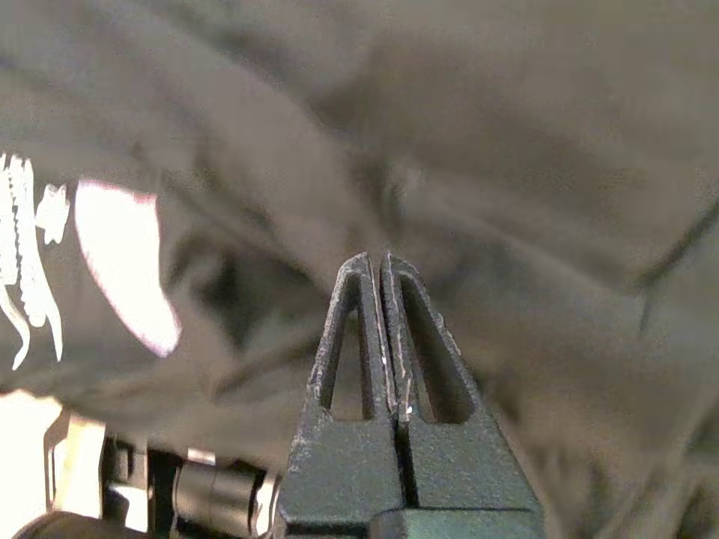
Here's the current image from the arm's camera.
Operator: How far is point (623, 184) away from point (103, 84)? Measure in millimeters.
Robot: Roughly 181 mm.
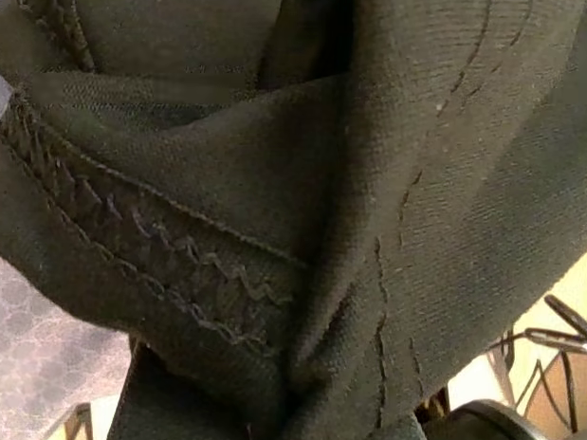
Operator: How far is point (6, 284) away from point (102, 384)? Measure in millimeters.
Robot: Roughly 51 mm.
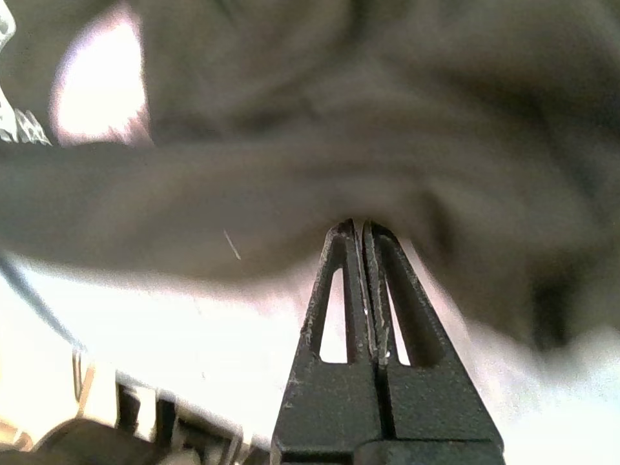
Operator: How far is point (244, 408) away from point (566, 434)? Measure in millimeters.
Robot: Roughly 151 mm.
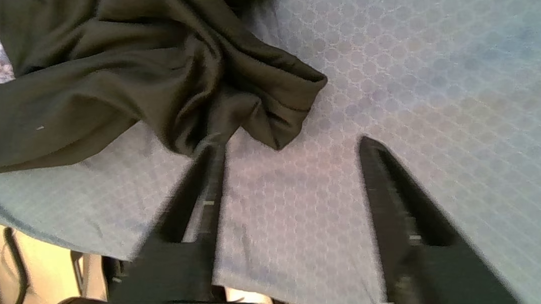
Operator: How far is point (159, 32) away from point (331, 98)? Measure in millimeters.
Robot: Roughly 94 mm.
